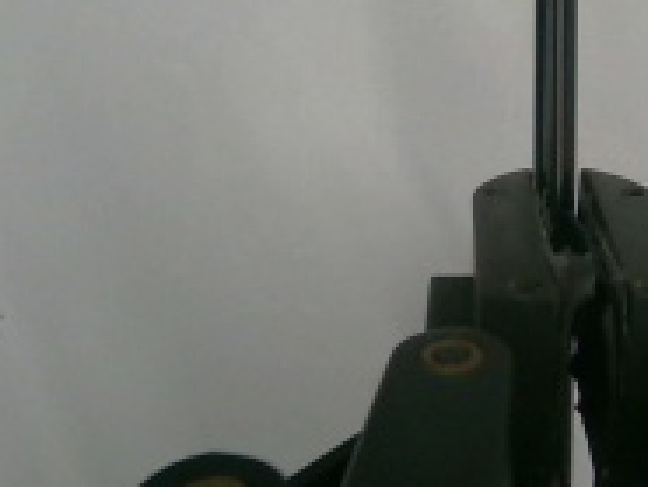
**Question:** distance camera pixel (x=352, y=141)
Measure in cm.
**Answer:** 16.8 cm

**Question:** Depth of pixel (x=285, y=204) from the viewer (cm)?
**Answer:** 16.8 cm

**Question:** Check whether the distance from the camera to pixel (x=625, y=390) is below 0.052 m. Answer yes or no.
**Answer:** No

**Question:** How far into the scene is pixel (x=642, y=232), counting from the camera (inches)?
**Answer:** 3.3 in

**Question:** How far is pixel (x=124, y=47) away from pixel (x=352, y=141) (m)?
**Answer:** 0.059 m

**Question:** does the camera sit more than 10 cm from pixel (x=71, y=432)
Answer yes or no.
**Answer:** Yes

